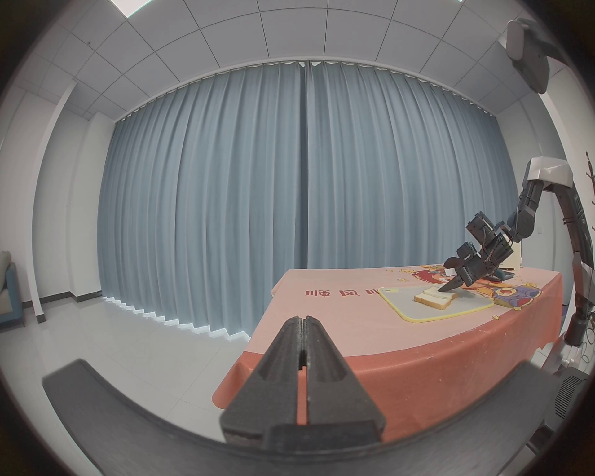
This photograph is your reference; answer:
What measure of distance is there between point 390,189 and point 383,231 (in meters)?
0.368

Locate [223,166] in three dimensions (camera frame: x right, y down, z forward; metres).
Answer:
(-0.648, -0.629, 1.267)

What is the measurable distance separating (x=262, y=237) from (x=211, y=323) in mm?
980

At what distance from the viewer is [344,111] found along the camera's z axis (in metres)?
1.228

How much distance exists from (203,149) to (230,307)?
1484mm

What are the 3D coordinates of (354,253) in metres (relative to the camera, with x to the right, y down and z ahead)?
(0.451, 0.118, 1.236)

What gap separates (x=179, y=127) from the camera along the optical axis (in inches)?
50.71

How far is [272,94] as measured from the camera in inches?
48.99

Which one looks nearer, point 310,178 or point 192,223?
point 310,178

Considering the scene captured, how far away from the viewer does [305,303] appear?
14.06 inches

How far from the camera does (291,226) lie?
122.0cm

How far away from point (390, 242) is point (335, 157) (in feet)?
2.691

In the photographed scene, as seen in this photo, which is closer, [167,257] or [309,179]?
[309,179]

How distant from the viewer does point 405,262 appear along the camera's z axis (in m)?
1.190

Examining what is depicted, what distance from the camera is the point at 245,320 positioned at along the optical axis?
1315 millimetres

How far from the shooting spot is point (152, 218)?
4.298 feet

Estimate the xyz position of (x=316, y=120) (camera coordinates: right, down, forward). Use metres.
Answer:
(0.162, -1.028, 1.213)

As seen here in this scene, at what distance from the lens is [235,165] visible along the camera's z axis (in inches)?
49.96

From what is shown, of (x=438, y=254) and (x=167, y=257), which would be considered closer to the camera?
(x=438, y=254)

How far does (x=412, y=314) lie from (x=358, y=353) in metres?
0.160

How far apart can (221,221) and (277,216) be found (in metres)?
0.495
